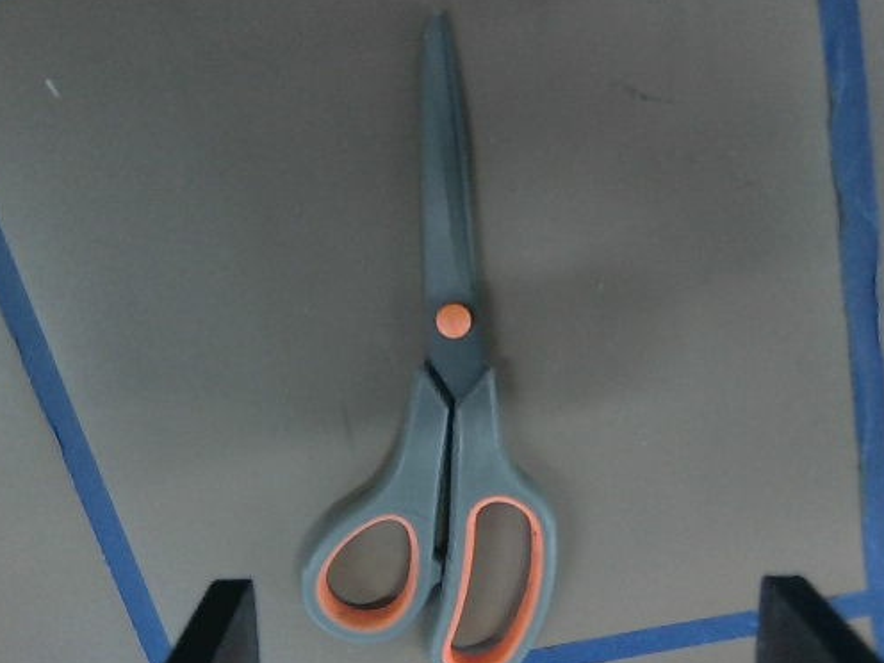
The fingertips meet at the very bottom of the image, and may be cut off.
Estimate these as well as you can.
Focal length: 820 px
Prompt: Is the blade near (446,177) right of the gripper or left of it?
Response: left

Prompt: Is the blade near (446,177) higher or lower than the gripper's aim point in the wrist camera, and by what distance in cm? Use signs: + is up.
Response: 10.1

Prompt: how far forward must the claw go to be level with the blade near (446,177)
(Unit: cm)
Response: 8.2

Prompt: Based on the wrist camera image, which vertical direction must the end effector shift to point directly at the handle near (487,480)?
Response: up

